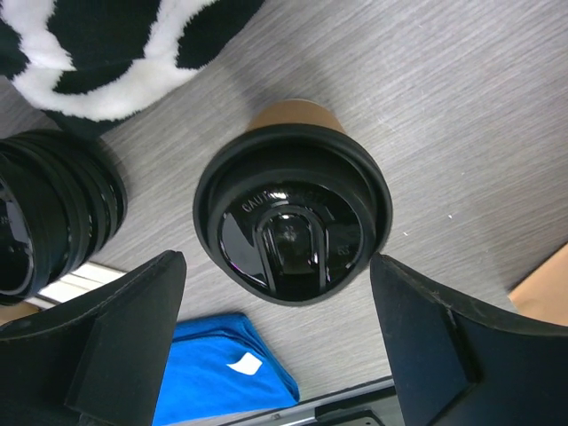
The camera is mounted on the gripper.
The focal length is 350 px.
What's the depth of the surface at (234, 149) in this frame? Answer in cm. approx. 13.8 centimeters
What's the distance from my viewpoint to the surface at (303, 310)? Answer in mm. approx. 325 millimeters
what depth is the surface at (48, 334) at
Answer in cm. approx. 6.2 centimeters
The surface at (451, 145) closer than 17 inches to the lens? yes
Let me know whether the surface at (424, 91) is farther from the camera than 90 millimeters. yes
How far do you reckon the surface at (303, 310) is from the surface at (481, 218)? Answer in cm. approx. 16.9 centimeters
